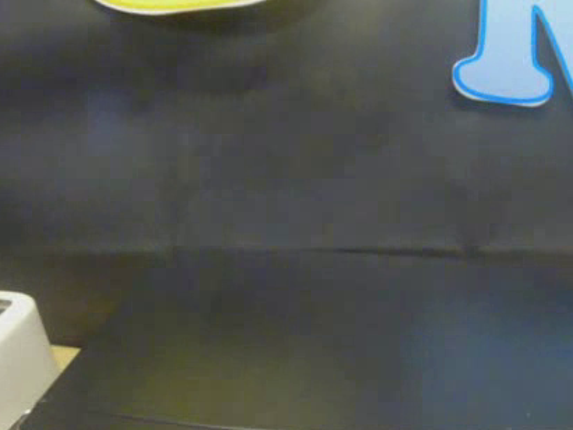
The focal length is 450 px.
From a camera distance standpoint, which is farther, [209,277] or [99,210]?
[99,210]

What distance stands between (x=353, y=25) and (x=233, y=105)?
14.8cm

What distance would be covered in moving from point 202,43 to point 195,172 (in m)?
0.150

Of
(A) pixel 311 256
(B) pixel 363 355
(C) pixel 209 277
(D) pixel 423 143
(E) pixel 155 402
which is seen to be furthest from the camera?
(D) pixel 423 143

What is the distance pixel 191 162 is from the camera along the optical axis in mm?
447

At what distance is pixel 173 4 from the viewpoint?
0.397m

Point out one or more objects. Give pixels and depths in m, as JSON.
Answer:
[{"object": "black electric oven", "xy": [338, 377], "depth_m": 0.199}]

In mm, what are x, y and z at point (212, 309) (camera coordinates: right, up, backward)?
(-48, -67, -274)

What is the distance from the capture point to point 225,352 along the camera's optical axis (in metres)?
0.222

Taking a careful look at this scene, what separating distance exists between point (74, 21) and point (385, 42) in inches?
12.83

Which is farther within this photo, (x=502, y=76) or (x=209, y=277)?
(x=502, y=76)

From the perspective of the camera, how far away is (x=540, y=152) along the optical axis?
0.421 metres

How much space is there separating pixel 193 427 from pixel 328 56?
0.379 metres

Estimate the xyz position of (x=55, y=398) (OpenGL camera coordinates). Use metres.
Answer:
(-0.113, -0.094, -0.175)

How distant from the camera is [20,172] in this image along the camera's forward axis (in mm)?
455

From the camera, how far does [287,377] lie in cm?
19.9

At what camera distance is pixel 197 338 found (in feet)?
0.780

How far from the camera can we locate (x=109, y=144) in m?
0.444
